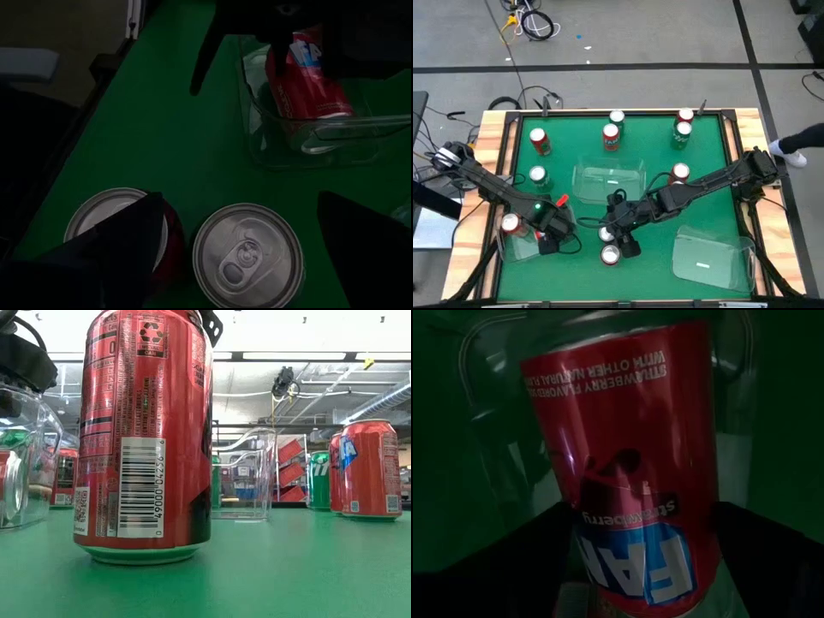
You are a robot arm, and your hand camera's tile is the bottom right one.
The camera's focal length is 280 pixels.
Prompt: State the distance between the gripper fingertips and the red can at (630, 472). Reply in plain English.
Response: The straight-line distance between the gripper tips and the red can at (630, 472) is 2.9 centimetres.

